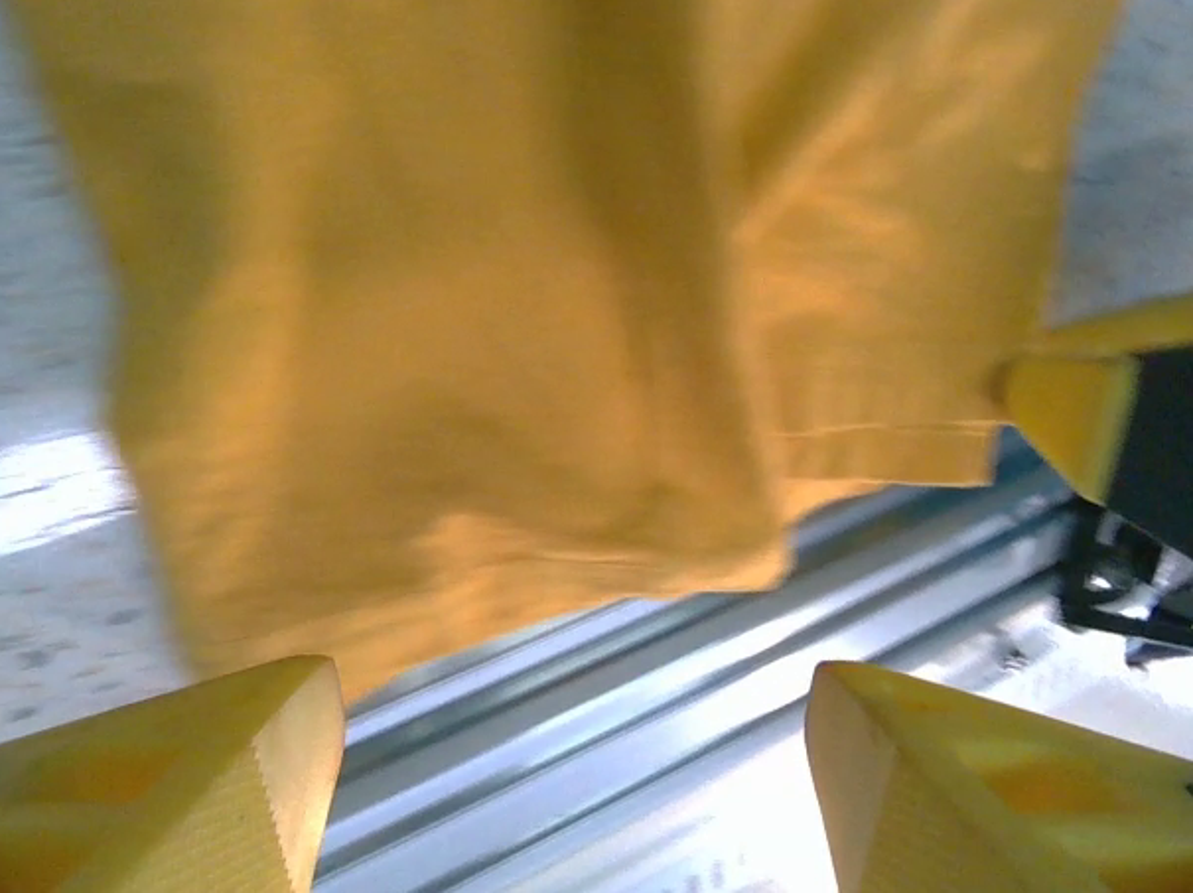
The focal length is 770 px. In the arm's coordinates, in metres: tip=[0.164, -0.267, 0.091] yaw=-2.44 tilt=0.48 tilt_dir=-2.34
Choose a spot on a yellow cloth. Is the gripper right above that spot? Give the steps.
Yellow cloth: at (533, 257)
Going straight down, the gripper lands at: (415, 470)
Error right in the picture ≈ 0.027 m
Error up in the picture ≈ 0.038 m
Picture right, in the arm's axes = (cos(yaw), sin(yaw)) = (cos(-2.44), sin(-2.44)) = (-0.764, -0.645)
Picture up, in the arm's axes = (-sin(yaw), cos(yaw)) = (0.645, -0.764)
Move = error right · picture right + error up · picture up = 0.027 · (-0.764, -0.645) + 0.038 · (0.645, -0.764) = (0.004, -0.046) m
Goal = tip + move = (0.164, -0.267) + (0.004, -0.046) = (0.168, -0.313) m
Length of the move = √(0.004² + (-0.046)²) = 0.046 m
Lined up (within 0.02 m)? 0.046 ≥ 0.02, so no
